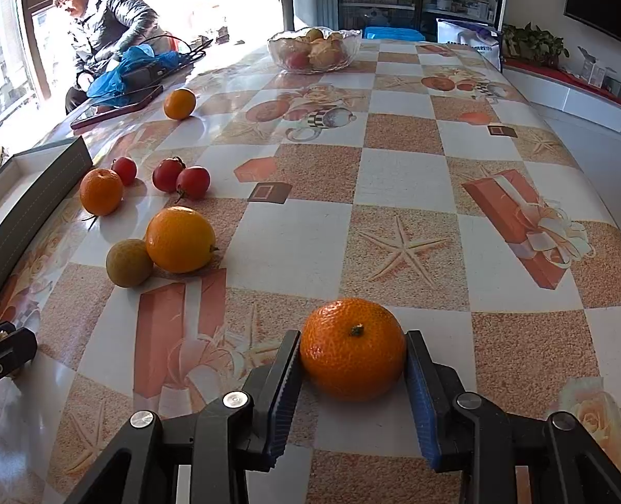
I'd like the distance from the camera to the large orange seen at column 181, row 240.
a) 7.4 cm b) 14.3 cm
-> b
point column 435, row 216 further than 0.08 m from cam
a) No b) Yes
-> b
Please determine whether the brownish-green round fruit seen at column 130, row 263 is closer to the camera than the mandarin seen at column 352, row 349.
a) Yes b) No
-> b
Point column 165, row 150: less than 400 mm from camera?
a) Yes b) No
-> a
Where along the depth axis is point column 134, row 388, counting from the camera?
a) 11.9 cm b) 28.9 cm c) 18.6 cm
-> a
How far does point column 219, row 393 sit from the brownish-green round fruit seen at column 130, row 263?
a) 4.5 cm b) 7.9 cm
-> b
